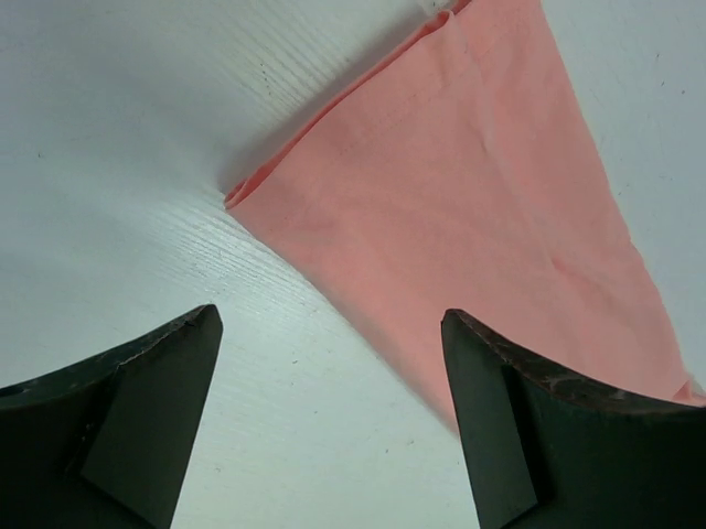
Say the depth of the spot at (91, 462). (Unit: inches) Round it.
3 in.
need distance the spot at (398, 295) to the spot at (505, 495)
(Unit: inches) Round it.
7 in.
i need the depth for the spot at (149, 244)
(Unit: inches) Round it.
8 in.
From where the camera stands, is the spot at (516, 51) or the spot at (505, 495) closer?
The spot at (505, 495).
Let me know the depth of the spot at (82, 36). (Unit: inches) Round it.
6 in.
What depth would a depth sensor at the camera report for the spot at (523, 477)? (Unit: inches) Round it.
3 in.
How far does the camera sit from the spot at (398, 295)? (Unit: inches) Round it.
10 in.
